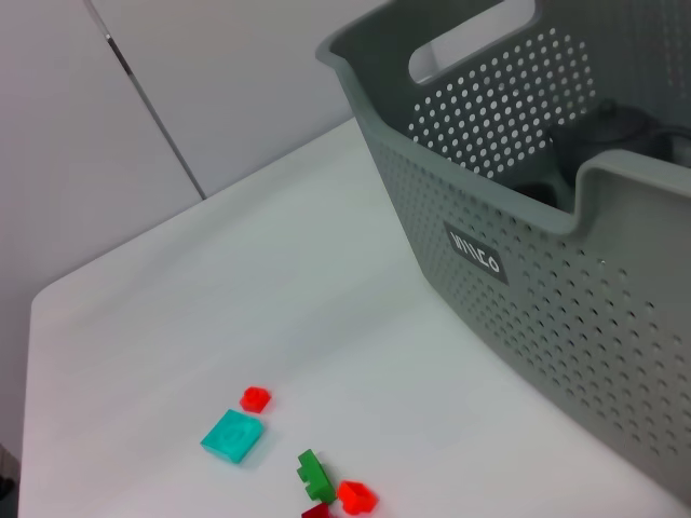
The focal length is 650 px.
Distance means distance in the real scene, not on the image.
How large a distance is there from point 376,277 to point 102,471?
251 millimetres

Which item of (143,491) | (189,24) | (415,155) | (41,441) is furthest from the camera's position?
(189,24)

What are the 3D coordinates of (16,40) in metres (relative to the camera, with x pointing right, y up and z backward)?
(-0.344, 0.229, -0.677)

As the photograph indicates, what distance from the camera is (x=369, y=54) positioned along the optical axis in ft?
1.485

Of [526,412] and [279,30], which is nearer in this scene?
[526,412]

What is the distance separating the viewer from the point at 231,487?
1.363ft

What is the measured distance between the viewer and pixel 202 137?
2.592 ft

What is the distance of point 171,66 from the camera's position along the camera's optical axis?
2.439ft

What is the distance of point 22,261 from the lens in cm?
76.5

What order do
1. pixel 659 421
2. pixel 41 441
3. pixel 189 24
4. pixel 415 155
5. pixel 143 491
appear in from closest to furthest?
pixel 659 421 < pixel 415 155 < pixel 143 491 < pixel 41 441 < pixel 189 24

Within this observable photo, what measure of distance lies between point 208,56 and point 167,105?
73mm

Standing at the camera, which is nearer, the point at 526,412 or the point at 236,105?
the point at 526,412

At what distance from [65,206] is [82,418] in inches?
12.12

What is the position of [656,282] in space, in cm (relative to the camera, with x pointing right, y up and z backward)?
(9.9, -0.6, -21.6)

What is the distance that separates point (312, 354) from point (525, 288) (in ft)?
0.728

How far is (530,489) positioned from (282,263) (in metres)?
0.342

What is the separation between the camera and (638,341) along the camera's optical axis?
247 mm

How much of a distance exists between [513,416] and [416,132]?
218 mm

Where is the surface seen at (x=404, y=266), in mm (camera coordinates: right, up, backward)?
(42, -2, -532)

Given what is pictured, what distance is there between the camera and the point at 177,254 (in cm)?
72.4

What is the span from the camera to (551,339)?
0.312m

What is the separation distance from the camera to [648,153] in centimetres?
47.8

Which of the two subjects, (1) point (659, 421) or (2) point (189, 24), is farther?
(2) point (189, 24)
